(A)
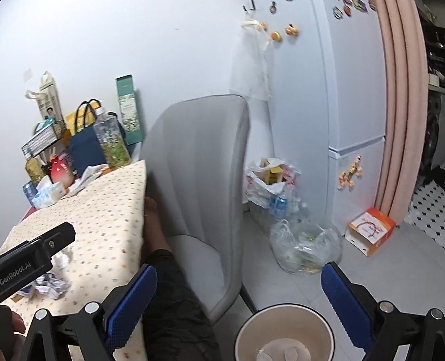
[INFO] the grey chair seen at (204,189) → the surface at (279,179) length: 71 cm
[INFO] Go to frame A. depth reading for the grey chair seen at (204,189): 59 cm
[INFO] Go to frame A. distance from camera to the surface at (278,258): 98 cm
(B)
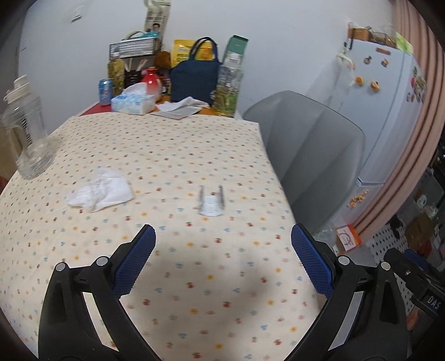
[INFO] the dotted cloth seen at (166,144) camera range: 38 cm
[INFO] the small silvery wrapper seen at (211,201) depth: 27 cm
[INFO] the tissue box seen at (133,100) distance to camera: 45 cm
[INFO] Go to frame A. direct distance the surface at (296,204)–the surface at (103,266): 100 cm
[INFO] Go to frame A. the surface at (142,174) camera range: 59 cm
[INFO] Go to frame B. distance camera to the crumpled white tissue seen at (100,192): 21 cm
